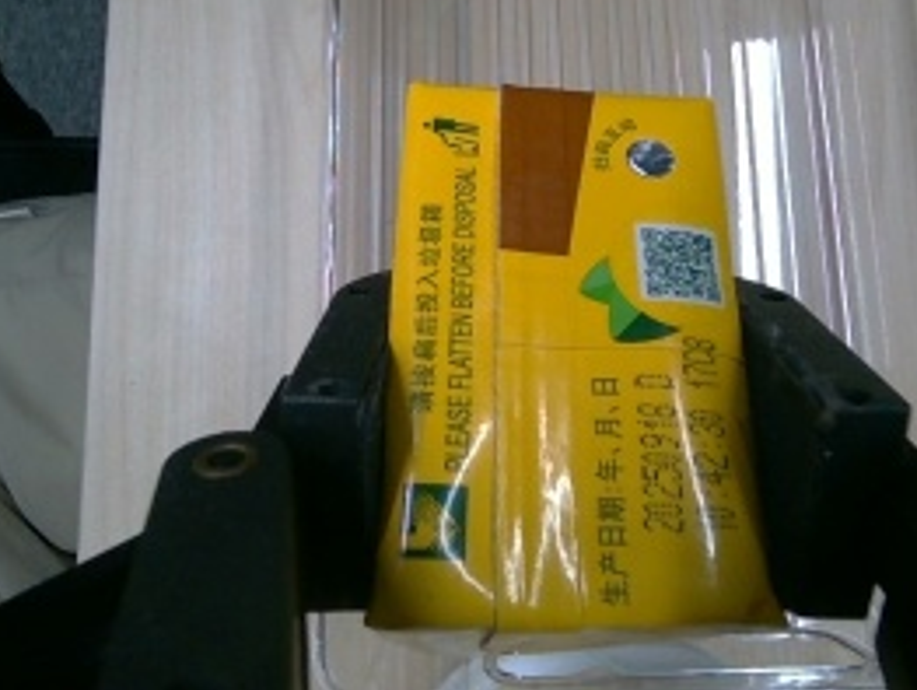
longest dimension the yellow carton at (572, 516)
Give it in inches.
Approximately 2.2 inches.
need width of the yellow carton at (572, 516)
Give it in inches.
1.4 inches or so.
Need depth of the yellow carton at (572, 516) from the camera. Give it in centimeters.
It's 6.7 centimeters away.
